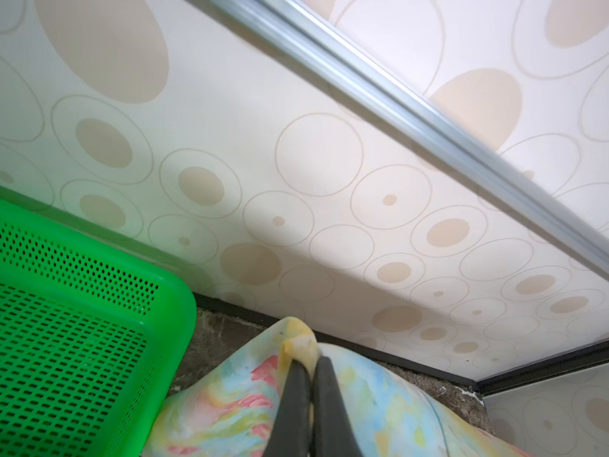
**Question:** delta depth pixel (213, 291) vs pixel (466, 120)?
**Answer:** 22.7 cm

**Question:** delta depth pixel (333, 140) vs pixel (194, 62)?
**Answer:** 4.6 cm

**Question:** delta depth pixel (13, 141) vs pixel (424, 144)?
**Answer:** 6.1 cm

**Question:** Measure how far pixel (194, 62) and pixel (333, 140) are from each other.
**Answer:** 15.3 cm

